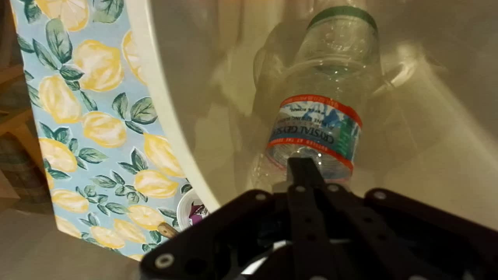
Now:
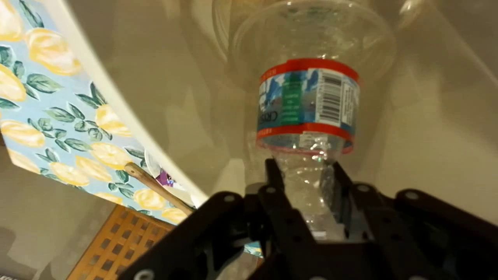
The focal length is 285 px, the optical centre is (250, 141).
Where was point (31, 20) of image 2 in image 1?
[88, 105]
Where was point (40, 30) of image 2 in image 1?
[94, 112]
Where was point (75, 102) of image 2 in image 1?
[117, 169]
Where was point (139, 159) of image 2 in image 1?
[171, 219]
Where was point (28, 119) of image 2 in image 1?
[76, 188]
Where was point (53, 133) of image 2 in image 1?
[96, 198]
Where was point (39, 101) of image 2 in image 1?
[87, 171]
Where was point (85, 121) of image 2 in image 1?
[124, 186]
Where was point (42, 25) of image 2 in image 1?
[96, 109]
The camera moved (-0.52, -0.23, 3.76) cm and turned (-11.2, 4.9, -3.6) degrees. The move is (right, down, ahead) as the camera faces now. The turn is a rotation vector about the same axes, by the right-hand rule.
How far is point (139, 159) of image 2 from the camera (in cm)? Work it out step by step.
Same point in image 1: (171, 219)
Lens distortion: small
Without the rotation = (171, 219) rotated by (11.2, -4.9, 3.6) degrees = (144, 157)
Parallax in x = 144 - 139 = 5 px, too small to triangulate
Depth ≈ 51.6 cm
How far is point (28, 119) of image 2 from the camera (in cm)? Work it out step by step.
Same point in image 1: (76, 188)
Lens distortion: small
Without the rotation = (76, 188) rotated by (11.2, -4.9, 3.6) degrees = (41, 121)
Parallax in x = 41 - 28 = 13 px
Pixels from centre = 41 - 250 = -209 px
Depth = (focal length * move right - pixels from centre * move ahead) / parallax = (285 * (-0.52) - (-209) * 3.76) / 13 = (-148.2 - (-785.84)) / 13 = 637.64 / 13 = 49.0 cm
